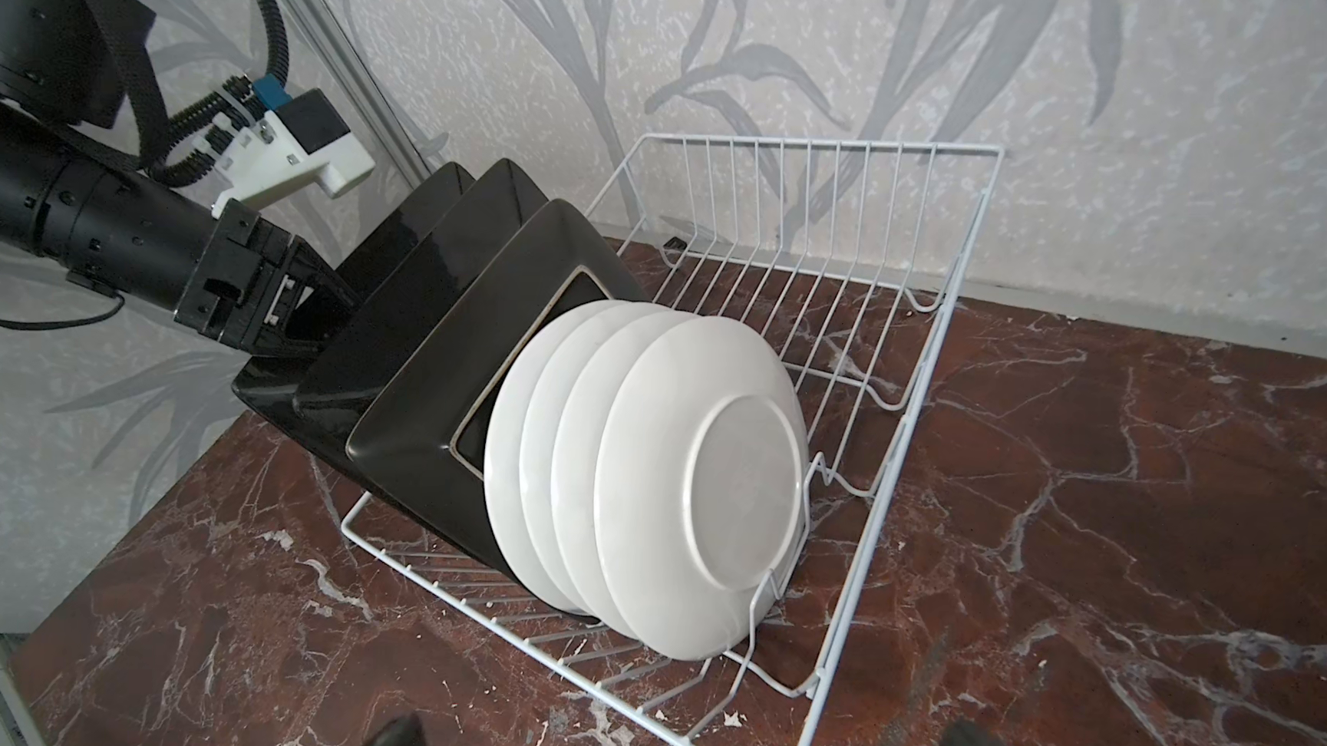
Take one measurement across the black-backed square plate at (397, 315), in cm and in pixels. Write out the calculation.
True size ~ 20.8 cm
Edge pixels: (311, 421), (524, 172)
Size in the image = sqrt((524 - 311)**2 + (421 - 172)**2) = 328 px
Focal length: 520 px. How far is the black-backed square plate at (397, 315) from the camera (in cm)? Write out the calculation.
Distance from the camera = focal length * true size / size in the image = 520 * 20.8 / 328 = 33.0 cm
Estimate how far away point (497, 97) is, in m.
0.635
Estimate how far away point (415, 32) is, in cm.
61.7
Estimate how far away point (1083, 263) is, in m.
0.450
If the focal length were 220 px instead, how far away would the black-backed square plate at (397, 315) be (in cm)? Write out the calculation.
Distance from the camera = focal length * true size / size in the image = 220 * 20.8 / 328 = 14.0 cm
